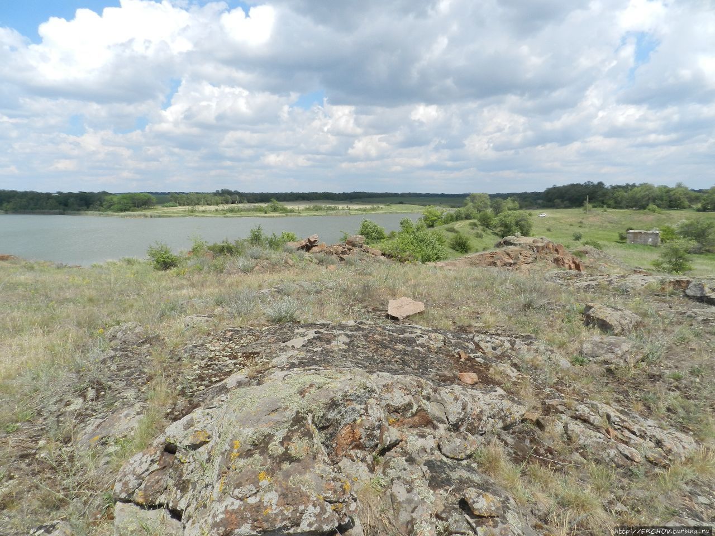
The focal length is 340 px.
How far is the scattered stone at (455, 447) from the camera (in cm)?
332.0
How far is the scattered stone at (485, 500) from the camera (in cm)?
256.4
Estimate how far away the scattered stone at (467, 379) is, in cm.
460.7
